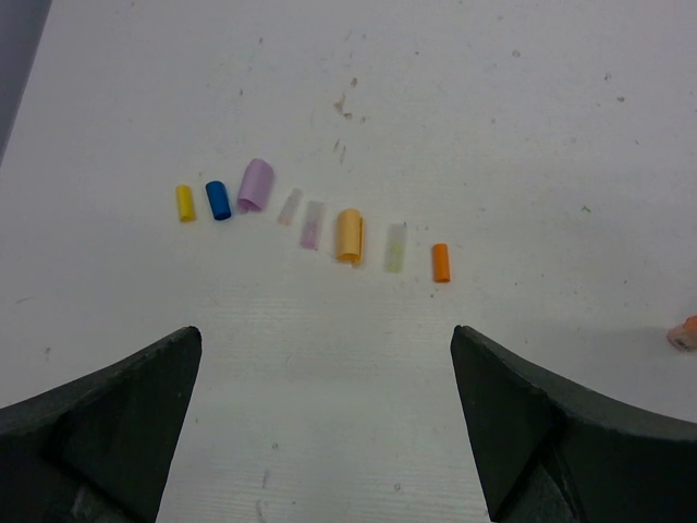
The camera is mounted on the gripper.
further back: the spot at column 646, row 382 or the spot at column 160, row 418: spot at column 646, row 382
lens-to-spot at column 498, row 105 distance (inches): 16
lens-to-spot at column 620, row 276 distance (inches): 14
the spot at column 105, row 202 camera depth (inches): 14
